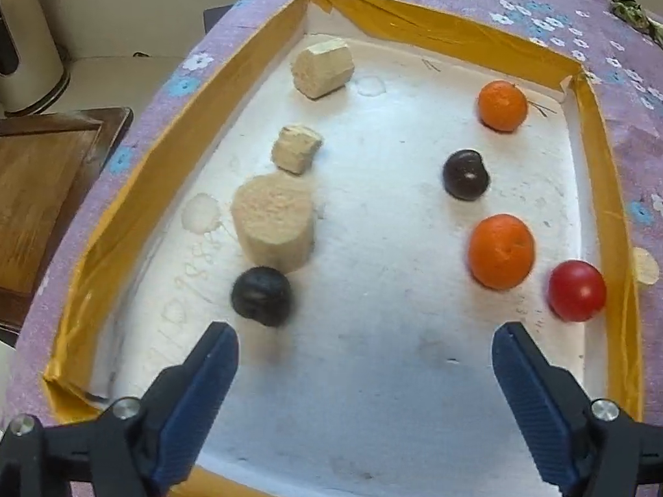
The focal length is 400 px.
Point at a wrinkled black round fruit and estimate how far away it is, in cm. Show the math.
Position in the image: (263, 296)
Endpoints: (234, 284), (292, 305)
Size in the image = √((292 − 234)² + (305 − 284)²) = 62 px
True size ≈ 2.5 cm
Depth = focal length × true size / size in the image = 400 × 2.5 / 62 = 16.1 cm
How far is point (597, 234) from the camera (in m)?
0.20
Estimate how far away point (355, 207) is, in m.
0.21
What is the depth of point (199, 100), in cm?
18.6
